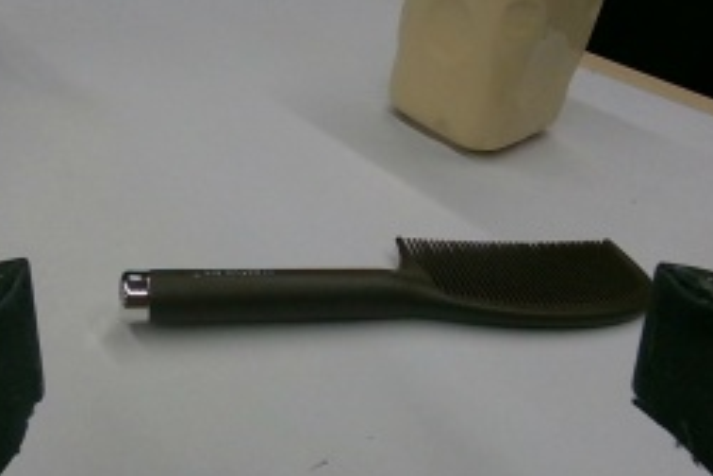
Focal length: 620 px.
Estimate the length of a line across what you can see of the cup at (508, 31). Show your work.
Physical span ≈ 9.9 cm
Endpoints: (404, 5), (585, 50)
Apparent span = √((585 − 404)² + (50 − 5)²) = 187 px
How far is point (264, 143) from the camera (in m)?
0.335
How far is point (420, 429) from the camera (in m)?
0.199
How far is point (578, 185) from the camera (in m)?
0.322
